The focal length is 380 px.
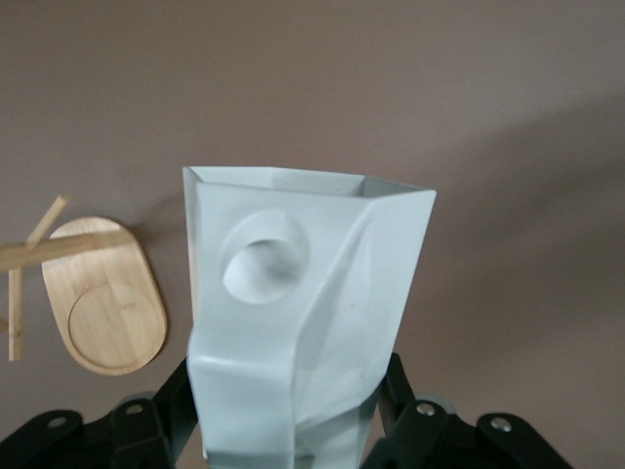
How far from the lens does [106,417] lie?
0.370 feet

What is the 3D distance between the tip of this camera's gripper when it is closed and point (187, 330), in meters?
0.41

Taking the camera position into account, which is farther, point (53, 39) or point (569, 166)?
point (569, 166)

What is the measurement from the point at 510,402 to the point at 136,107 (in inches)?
27.50

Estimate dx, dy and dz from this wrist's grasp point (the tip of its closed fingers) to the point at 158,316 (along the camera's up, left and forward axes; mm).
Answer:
(-43, 203, 350)

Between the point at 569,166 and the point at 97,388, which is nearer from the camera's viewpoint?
the point at 97,388

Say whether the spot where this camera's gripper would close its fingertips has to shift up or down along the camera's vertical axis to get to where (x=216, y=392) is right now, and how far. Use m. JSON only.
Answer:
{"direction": "up", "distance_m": 0.022}

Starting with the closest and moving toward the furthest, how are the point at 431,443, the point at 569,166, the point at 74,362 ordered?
the point at 431,443 → the point at 74,362 → the point at 569,166

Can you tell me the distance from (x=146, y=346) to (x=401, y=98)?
49.4 cm

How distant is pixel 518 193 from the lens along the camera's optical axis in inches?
22.01

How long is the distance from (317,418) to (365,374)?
2.1cm

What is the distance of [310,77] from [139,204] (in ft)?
0.95

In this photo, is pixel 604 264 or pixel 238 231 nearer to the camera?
pixel 238 231

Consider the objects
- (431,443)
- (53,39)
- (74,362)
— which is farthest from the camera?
(74,362)

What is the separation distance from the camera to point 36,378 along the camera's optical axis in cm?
51.5

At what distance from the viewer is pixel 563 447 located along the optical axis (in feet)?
1.99

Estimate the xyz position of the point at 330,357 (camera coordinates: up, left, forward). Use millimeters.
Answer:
(-35, -4, 112)

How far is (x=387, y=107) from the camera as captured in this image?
20.84 inches

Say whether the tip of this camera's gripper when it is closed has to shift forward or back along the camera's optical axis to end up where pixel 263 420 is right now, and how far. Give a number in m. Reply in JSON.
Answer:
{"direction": "back", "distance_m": 0.062}

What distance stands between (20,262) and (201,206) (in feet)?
1.19

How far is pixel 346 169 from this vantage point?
0.53 metres

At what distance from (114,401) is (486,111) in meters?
0.67

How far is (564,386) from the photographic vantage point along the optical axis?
0.60m

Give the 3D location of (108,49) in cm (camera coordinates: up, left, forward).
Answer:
(24.6, 26.8, 48.6)

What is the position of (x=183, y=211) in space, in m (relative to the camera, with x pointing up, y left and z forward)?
(0.037, 0.181, 0.515)

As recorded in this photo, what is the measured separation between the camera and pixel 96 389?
524 mm

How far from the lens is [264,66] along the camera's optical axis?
1.666 feet
